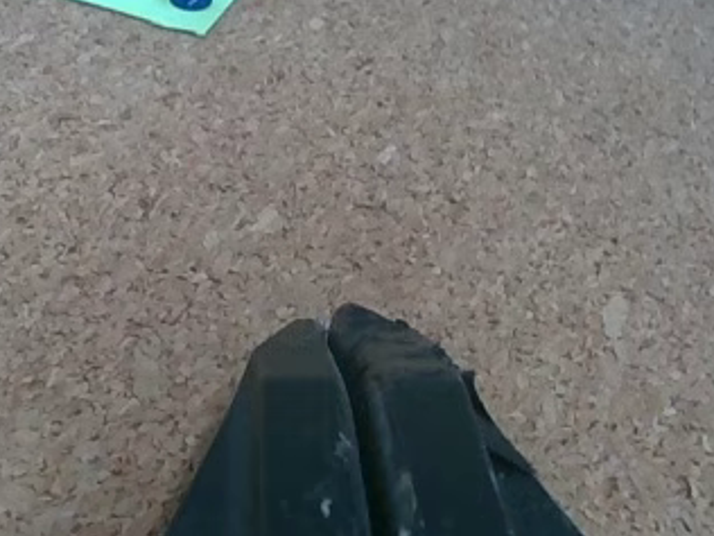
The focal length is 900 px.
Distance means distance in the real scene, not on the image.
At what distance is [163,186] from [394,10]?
6.6 cm

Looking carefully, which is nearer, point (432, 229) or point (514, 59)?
point (432, 229)

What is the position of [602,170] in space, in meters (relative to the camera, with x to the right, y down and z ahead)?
(0.038, -0.015, 0.146)

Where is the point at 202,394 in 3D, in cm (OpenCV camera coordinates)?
(-1.8, 1.5, 10.3)

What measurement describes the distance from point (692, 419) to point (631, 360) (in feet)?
0.033

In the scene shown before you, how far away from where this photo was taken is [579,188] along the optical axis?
0.142 meters

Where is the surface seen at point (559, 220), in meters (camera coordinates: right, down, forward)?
(0.030, -0.007, 0.136)

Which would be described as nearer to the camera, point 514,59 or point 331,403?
point 331,403

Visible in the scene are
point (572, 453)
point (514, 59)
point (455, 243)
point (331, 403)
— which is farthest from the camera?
point (514, 59)

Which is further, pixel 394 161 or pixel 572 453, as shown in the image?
pixel 394 161

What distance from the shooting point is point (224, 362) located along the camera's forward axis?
107 millimetres

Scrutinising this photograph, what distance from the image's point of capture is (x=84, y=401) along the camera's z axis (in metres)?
0.099

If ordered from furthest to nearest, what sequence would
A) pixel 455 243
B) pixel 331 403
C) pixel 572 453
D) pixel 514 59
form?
pixel 514 59
pixel 455 243
pixel 572 453
pixel 331 403

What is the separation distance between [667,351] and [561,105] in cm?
5.2

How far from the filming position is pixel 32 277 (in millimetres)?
109

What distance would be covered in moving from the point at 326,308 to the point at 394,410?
0.131 ft

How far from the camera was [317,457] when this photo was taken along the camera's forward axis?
0.071 metres

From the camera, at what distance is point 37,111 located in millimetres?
130

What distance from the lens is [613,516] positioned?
103 mm

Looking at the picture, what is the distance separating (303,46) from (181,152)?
0.036 meters

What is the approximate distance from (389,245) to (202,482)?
0.054 metres

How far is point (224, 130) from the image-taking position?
136 millimetres

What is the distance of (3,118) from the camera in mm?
128
